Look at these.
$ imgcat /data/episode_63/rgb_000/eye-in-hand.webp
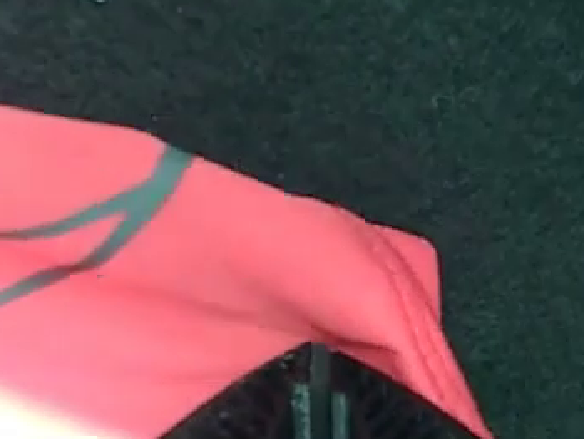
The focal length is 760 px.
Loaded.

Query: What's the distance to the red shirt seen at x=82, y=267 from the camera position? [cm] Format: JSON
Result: {"value_cm": 12.8}
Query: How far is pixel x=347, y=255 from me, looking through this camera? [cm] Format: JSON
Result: {"value_cm": 12.7}
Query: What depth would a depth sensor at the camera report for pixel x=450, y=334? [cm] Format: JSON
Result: {"value_cm": 14.2}
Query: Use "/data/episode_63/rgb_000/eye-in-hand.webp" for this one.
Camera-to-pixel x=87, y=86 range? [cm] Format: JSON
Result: {"value_cm": 13.7}
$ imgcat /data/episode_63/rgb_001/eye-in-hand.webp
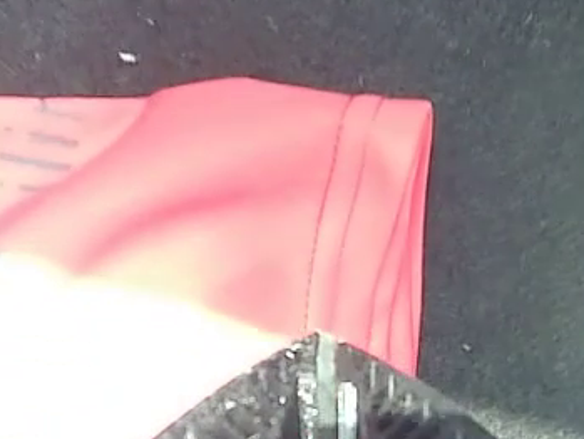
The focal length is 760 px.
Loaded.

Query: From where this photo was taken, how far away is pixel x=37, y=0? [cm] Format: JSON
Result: {"value_cm": 20.4}
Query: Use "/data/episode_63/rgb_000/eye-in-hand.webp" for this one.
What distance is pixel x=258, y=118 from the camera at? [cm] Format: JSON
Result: {"value_cm": 13.7}
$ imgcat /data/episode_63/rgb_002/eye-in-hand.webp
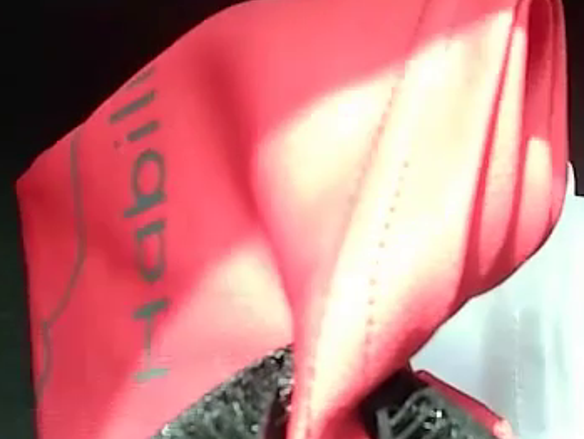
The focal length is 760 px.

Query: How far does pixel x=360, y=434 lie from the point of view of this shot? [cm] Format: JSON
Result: {"value_cm": 11.4}
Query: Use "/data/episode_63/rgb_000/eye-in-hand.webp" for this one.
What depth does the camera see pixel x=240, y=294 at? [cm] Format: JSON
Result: {"value_cm": 12.9}
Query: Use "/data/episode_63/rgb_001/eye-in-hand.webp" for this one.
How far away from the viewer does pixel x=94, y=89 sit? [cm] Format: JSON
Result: {"value_cm": 20.4}
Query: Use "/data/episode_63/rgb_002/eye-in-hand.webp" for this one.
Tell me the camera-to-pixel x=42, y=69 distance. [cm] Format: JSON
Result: {"value_cm": 32.1}
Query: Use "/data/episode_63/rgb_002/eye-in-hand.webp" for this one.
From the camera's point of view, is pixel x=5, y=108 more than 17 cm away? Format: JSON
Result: {"value": true}
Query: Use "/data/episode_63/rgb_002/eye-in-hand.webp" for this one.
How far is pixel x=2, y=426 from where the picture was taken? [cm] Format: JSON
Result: {"value_cm": 27.6}
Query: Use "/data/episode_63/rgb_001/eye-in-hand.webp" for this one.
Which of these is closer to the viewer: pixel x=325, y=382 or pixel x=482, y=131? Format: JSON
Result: {"value": "pixel x=325, y=382"}
